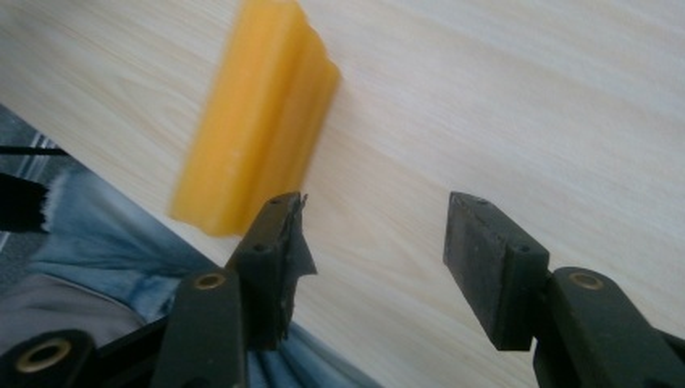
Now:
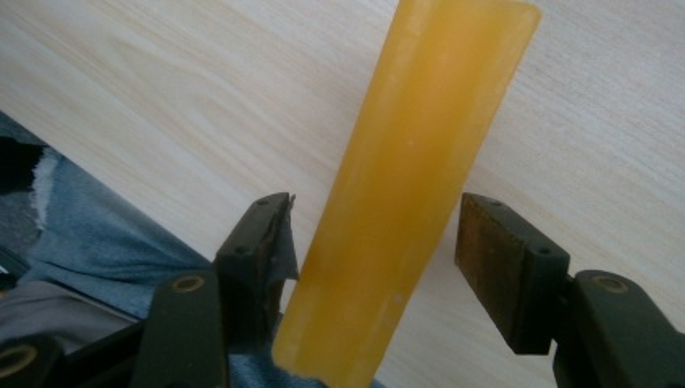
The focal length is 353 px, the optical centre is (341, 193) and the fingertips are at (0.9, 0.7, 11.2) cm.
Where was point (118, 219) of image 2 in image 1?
[107, 216]
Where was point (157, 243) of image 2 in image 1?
[135, 235]
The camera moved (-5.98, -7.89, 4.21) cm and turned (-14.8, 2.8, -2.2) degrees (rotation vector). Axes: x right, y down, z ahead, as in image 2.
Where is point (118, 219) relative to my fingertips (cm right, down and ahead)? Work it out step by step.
Same point in image 1: (107, 216)
Lens distortion: small
Corrected for the turn = (107, 216) rotated by (14.8, -2.8, 2.2) degrees = (77, 113)
Parallax in y = 113 - 219 = -106 px
Pixels from centre = 113 - 193 = -80 px
Depth = (focal length · move down - pixels from centre · move ahead) / parallax = (353 · (-7.89) - (-80) · 4.21) / (-106) = (-2785.17 - (-336.8)) / (-106) = -2448.37 / (-106) = 23.1 cm
Right of the camera ≈ -14.8 cm
Down from the camera ≈ 1.7 cm
Offset = (right, down, depth) - fingertips = (-14.8, 1.7, 23.1) - (0.9, 0.7, 11.2) = (-15.7, 1.0, 11.9) cm
Would the fingertips close on that exact spot? no
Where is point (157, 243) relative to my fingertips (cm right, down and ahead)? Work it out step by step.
Same point in image 1: (135, 235)
Lens distortion: small
Corrected for the turn = (135, 235) rotated by (14.8, -2.8, 2.2) degrees = (110, 135)
Parallax in y = 135 - 243 = -108 px
Pixels from centre = 135 - 193 = -58 px
Depth = (focal length · move down - pixels from centre · move ahead) / parallax = (353 · (-7.89) - (-58) · 4.21) / (-108) = (-2785.17 - (-244.18)) / (-108) = -2540.99 / (-108) = 23.5 cm
Right of the camera = (x - centre x) · depth / focal length = (157 - 341) · 23.5 / 353 = -12.2 cm
Down from the camera = (y - centre y) · depth / focal length = (243 - 193) · 23.5 / 353 = 3.3 cm
Offset = (right, down, depth) - fingertips = (-12.2, 3.3, 23.5) - (0.9, 0.7, 11.2) = (-13.1, 2.6, 12.3) cm
Would the fingertips close on that exact spot? no
